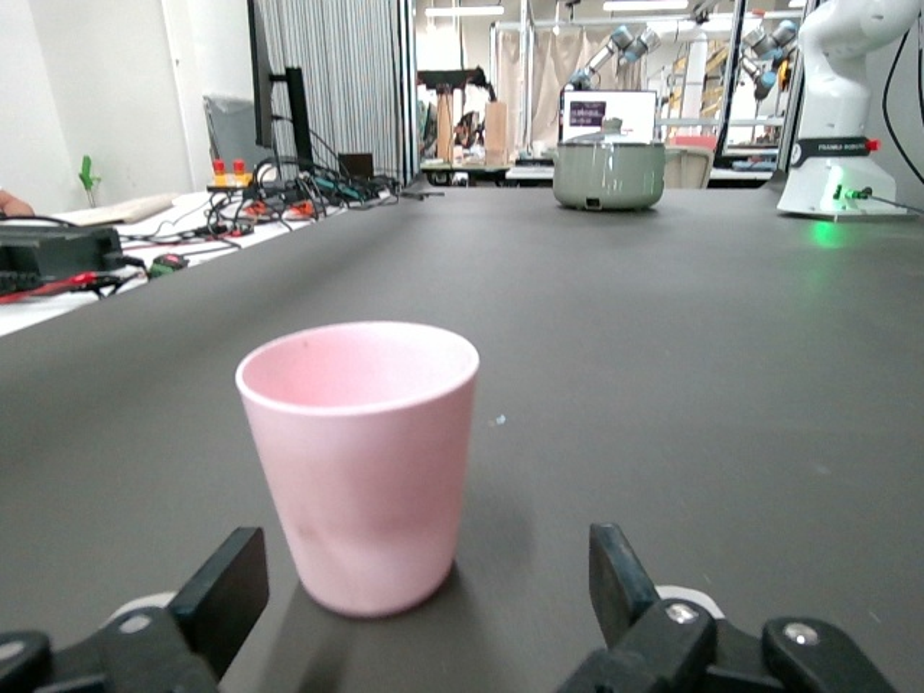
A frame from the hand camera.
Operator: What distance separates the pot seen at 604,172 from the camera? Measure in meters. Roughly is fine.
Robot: The pot seen at 604,172 sits about 1.17 m away.
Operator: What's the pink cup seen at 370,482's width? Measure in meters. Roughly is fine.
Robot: About 0.06 m across.
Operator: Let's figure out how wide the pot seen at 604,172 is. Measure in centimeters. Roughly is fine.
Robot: I'd say 16 cm.
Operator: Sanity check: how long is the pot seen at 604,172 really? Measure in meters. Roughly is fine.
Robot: I'd guess 0.23 m.
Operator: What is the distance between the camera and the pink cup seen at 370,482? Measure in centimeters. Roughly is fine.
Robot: Roughly 16 cm from the viewpoint.
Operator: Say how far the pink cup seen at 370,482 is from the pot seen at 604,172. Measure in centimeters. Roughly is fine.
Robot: Around 114 cm, point to point.
